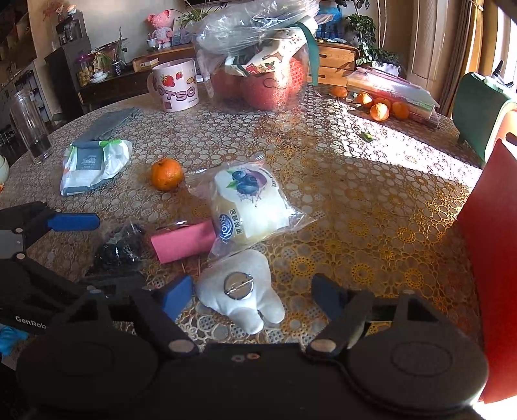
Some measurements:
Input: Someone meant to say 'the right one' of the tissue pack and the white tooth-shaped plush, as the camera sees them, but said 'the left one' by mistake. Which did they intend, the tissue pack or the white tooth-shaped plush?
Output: The white tooth-shaped plush
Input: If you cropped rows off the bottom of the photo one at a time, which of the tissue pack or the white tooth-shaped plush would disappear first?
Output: The white tooth-shaped plush
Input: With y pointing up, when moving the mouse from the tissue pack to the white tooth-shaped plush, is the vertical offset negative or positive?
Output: Negative
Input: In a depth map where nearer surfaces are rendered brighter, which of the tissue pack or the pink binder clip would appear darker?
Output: The tissue pack
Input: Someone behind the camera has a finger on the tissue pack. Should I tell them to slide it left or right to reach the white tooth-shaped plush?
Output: Right
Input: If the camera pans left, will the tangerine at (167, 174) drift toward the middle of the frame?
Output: Yes
